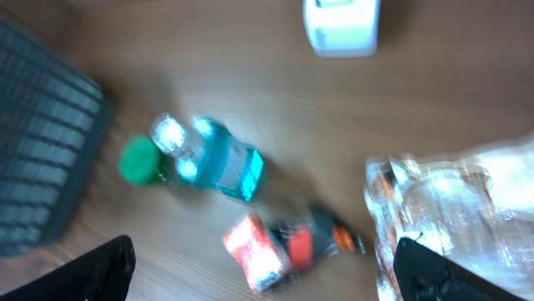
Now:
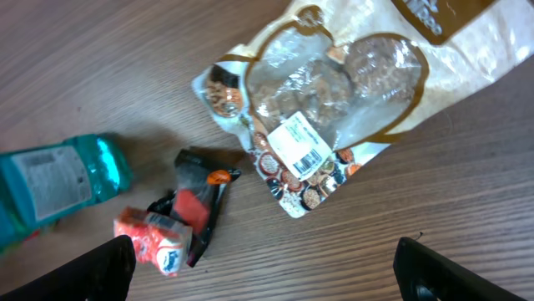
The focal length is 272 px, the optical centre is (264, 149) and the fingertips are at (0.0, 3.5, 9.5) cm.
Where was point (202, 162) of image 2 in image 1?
[333, 219]
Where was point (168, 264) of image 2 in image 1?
[262, 281]
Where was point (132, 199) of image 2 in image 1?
[249, 209]
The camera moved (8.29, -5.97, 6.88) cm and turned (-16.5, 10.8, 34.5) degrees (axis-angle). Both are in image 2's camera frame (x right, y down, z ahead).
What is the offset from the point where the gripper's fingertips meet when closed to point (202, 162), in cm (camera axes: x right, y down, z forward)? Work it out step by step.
Same point in image 1: (333, 219)
Lens distortion: small
Without the rotation = (333, 219) rotated by (16.5, -10.8, -34.5) degrees = (286, 109)
Disparity in x = 286 - 202 = 84 px
Pixels from centre = 286 - 264 = 22 px
Depth = (focal length * move right - pixels from centre * move ahead) / disparity = (272 * 8.29 - 22 * 6.88) / 84 = (2254.88 - 151.36) / 84 = 2103.52 / 84 = 25.0 cm
Right of the camera = (x - centre x) * depth / focal length = (202 - 264) * 25.0 / 272 = -5.7 cm
Down from the camera = (y - centre y) * depth / focal length = (162 - 149) * 25.0 / 272 = 1.2 cm
From the fingertips = (right, down, depth) - fingertips = (-5.7, 1.2, 25.0) - (0.0, 3.5, 9.5) = (-5.7, -2.3, 15.5) cm
Between the fingers? no
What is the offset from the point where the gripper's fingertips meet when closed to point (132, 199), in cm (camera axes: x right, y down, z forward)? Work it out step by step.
Same point in image 1: (249, 209)
Lens distortion: small
Without the rotation = (249, 209) rotated by (16.5, -10.8, -34.5) degrees = (214, 148)
Disparity in x = 214 - 132 = 82 px
Pixels from centre = 214 - 264 = -50 px
Depth = (focal length * move right - pixels from centre * move ahead) / disparity = (272 * 8.29 - (-50) * 6.88) / 82 = (2254.88 - (-344)) / 82 = 2598.88 / 82 = 31.7 cm
Right of the camera ~ -15.5 cm
Down from the camera ~ 5.8 cm
From the fingertips = (right, down, depth) - fingertips = (-15.5, 5.8, 31.7) - (0.0, 3.5, 9.5) = (-15.5, 2.3, 22.2) cm
Between the fingers? no
